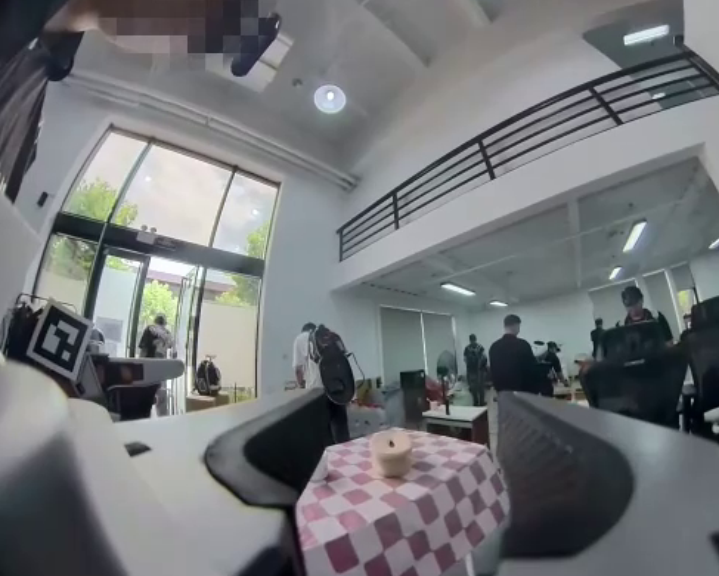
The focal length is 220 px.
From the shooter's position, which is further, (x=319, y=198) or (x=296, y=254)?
(x=319, y=198)

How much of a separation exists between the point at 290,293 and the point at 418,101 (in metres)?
4.121

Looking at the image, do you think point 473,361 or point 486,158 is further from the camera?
point 473,361

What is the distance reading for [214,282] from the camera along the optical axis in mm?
3365

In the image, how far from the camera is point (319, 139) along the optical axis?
4654 millimetres

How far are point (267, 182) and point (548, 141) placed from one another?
4681 millimetres

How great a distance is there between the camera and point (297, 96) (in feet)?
11.993

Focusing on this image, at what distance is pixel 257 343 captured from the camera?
11.278ft

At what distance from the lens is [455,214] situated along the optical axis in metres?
2.225

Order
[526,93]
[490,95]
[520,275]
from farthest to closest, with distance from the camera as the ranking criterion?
[520,275], [490,95], [526,93]

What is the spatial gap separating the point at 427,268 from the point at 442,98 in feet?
9.752

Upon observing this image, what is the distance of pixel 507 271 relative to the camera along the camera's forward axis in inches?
147.15

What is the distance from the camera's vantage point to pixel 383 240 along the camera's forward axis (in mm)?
3162

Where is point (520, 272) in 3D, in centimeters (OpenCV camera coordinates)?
(323.8, -31.7, 375.6)

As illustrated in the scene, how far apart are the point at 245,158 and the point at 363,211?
2444mm

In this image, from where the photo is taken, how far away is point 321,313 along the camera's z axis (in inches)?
158.26

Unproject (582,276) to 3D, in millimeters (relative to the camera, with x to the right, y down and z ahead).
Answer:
(5334, -262, 3725)

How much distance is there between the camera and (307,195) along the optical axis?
4.428 m

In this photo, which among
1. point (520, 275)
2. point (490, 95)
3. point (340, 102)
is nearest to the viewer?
point (490, 95)

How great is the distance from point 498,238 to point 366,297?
2.877 meters

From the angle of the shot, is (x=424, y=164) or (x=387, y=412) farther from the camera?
(x=387, y=412)

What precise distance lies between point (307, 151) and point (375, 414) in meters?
5.156

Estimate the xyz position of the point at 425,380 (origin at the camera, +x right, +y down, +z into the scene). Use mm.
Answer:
(1475, 2155, 4754)
